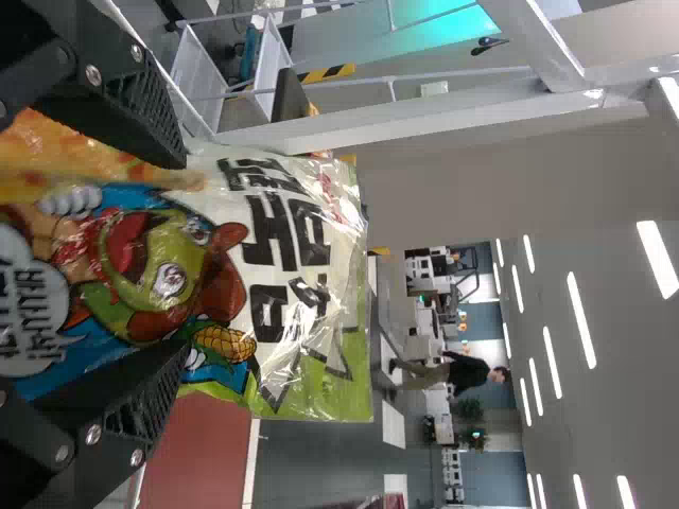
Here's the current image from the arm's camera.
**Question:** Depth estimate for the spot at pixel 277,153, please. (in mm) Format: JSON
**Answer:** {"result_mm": 260}

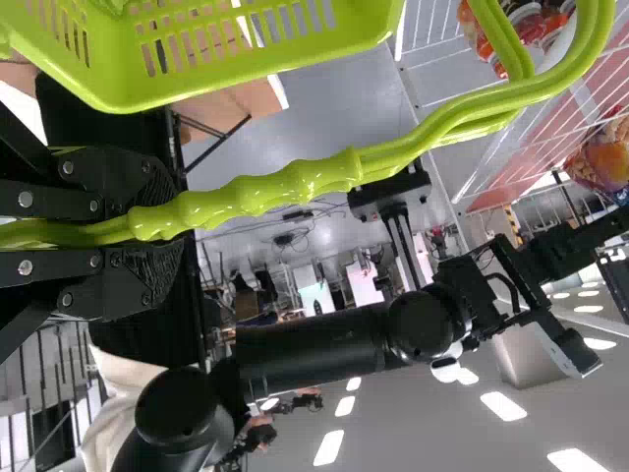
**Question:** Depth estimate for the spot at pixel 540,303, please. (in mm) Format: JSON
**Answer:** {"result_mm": 433}

